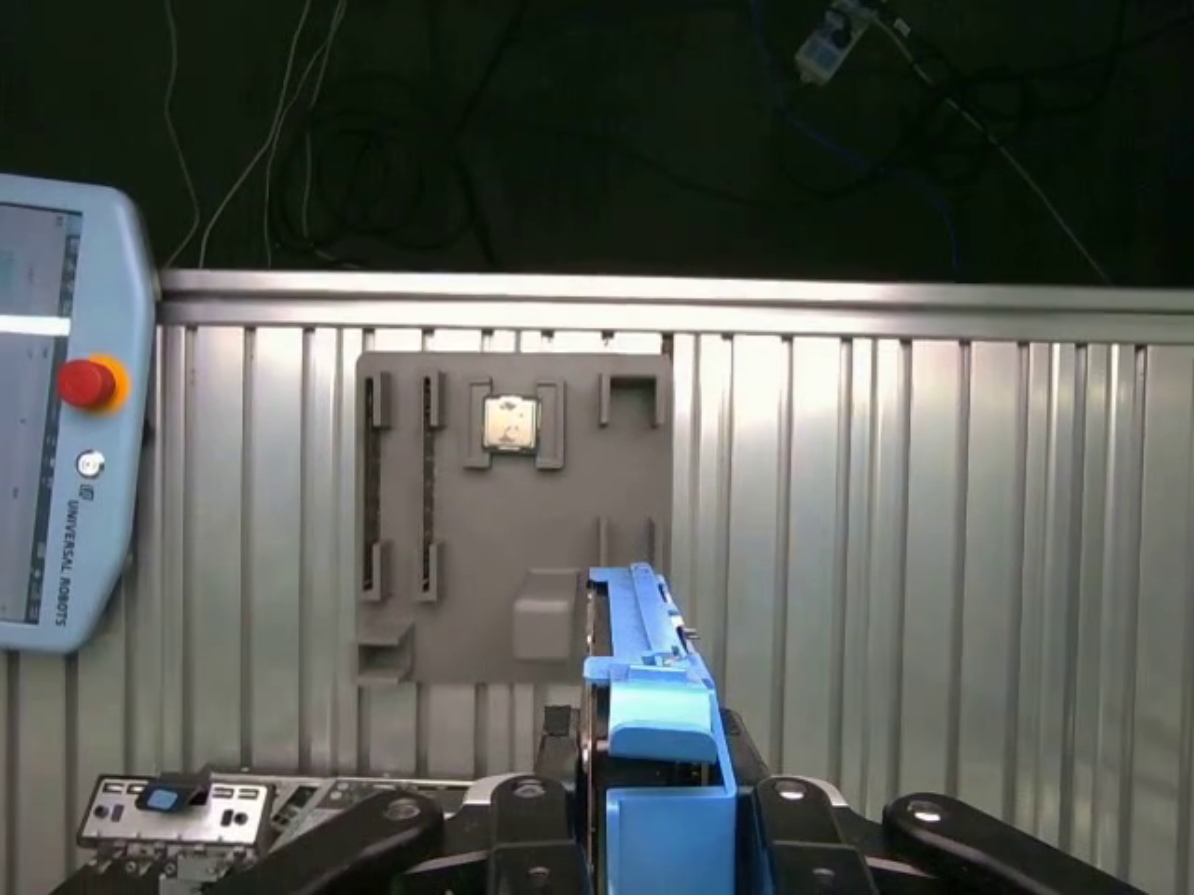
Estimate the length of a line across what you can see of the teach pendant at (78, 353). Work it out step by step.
Physical size ≈ 29.0 cm
Edge pixels: (78, 183), (78, 647)
Size in the image = 647 - 183 = 464 px
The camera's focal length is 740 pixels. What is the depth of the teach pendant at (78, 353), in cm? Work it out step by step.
Depth = focal length × physical size / size in the image = 740 × 29.0 / 464 = 46.2 cm
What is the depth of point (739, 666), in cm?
49.1
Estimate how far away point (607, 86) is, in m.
1.307
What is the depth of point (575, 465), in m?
0.480
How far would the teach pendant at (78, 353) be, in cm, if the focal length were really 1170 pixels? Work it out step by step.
Depth = focal length × physical size / size in the image = 1170 × 29.0 / 464 = 73.1 cm
